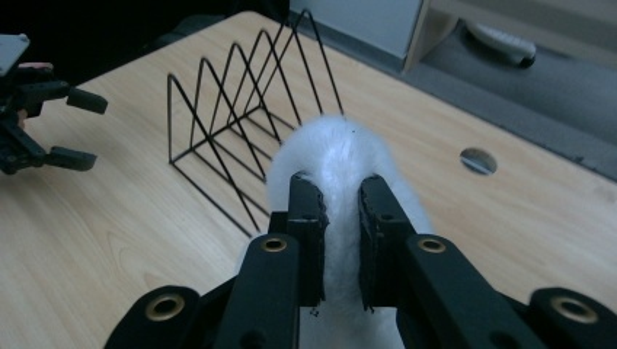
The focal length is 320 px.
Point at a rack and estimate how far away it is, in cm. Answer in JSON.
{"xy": [245, 111], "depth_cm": 47.1}
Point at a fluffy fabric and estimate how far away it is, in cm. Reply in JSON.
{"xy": [336, 329], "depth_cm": 9.5}
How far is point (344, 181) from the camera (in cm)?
10.2
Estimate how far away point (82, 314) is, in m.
0.30
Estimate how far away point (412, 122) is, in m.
0.47
